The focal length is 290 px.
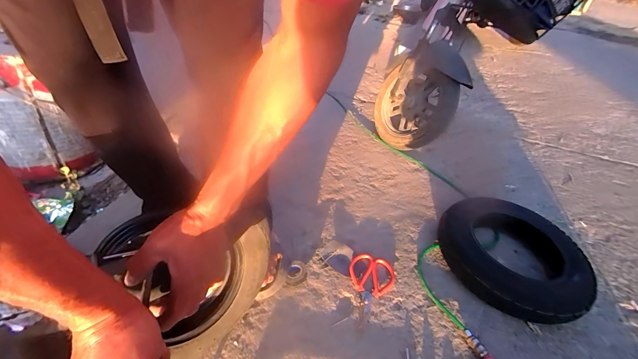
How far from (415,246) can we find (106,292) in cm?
69.4

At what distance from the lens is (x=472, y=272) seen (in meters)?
0.641

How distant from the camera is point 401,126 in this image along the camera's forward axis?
1149 mm

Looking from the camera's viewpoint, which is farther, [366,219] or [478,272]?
[366,219]

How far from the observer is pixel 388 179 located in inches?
39.89

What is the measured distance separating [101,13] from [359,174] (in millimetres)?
811

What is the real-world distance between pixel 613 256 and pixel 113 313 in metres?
1.147

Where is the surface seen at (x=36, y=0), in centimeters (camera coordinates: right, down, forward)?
(-34.6, -21.9, 34.4)

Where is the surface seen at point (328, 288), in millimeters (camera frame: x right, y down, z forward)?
(21, 249, 657)

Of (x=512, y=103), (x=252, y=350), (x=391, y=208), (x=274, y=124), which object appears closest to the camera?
(x=274, y=124)

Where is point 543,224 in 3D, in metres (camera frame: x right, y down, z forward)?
(0.602, 0.120, 0.770)

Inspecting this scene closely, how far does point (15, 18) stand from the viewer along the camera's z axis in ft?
1.118

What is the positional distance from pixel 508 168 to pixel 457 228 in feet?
2.071

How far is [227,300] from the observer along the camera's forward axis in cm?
54.5

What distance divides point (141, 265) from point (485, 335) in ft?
2.152

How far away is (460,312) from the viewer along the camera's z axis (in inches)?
25.06

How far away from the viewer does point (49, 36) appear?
0.361 meters

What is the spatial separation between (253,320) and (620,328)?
2.616 ft

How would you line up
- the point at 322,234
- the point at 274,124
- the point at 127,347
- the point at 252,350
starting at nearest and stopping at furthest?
the point at 127,347 < the point at 274,124 < the point at 252,350 < the point at 322,234

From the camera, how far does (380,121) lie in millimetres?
1205

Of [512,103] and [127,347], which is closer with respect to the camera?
[127,347]

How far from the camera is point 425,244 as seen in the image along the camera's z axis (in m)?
0.791

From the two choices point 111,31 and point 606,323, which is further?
point 606,323
